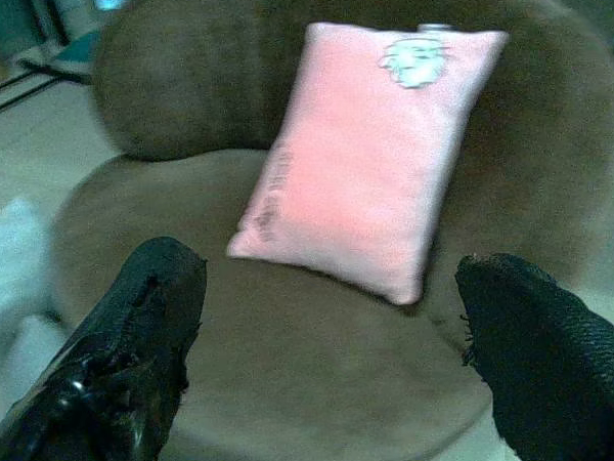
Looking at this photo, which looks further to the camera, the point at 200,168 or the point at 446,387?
the point at 200,168

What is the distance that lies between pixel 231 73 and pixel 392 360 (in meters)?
0.585

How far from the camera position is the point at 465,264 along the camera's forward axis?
0.350 feet

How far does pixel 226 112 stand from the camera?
0.828 meters

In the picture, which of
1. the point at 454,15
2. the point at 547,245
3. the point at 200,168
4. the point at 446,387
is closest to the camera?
the point at 547,245

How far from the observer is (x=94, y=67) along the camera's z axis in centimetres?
72.9

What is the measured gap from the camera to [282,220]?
1.896ft

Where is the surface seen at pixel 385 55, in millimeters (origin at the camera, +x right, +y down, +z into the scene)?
(108, -240, 569)

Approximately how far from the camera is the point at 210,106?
2.667 ft

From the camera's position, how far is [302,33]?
0.732 m

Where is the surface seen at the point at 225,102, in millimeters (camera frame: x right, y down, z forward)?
(-161, -252, 816)

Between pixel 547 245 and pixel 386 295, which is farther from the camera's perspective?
pixel 386 295

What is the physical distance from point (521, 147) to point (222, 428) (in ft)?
1.607

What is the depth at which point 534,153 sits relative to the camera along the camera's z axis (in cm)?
48.8

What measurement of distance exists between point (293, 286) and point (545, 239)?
322mm

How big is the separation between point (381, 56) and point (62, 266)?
1.860 feet

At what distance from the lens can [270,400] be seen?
495 millimetres

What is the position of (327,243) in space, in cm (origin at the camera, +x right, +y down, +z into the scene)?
(2.9, 1.8, 56.4)

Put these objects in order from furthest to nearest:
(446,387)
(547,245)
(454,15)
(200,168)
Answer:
(200,168), (454,15), (446,387), (547,245)

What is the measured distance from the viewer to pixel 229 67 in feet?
2.552

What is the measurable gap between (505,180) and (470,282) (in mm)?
455

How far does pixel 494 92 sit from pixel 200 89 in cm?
51.9
